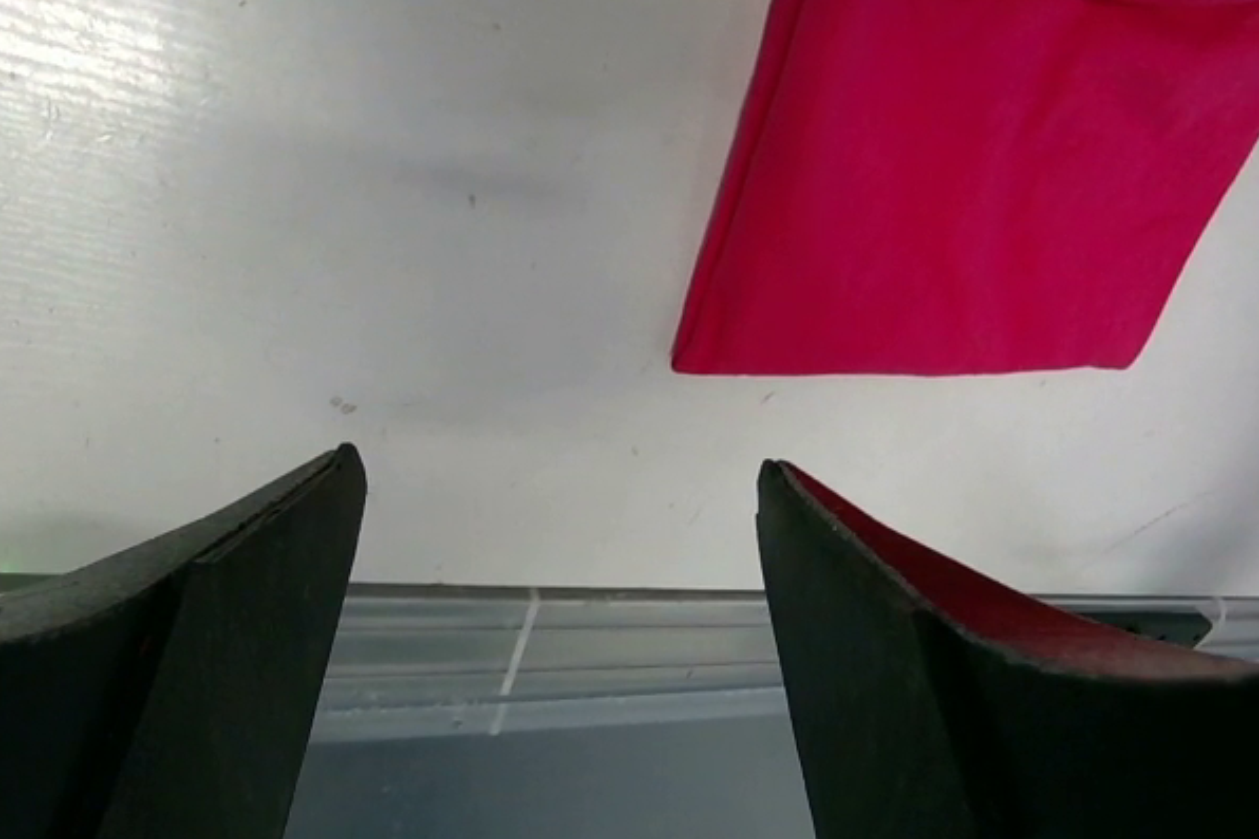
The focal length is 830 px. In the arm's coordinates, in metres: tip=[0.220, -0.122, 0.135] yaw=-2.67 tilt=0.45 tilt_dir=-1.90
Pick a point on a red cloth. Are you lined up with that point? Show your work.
Red cloth: at (1004, 117)
Where the gripper would land: (437, 214)
Error right in the picture ≈ 0.196 m
Error up in the picture ≈ 0.017 m
Picture right, in the arm's axes = (cos(yaw), sin(yaw)) = (cos(-2.67), sin(-2.67)) = (-0.891, -0.454)
Picture up, in the arm's axes = (-sin(yaw), cos(yaw)) = (0.454, -0.891)
Move = error right · picture right + error up · picture up = 0.196 · (-0.891, -0.454) + 0.017 · (0.454, -0.891) = (-0.167, -0.104) m
Goal = tip + move = (0.220, -0.122) + (-0.167, -0.104) = (0.053, -0.226) m
Length of the move = √((-0.167)² + (-0.104)²) = 0.197 m
Lined up (within 0.02 m)? 0.197 ≥ 0.02, so no
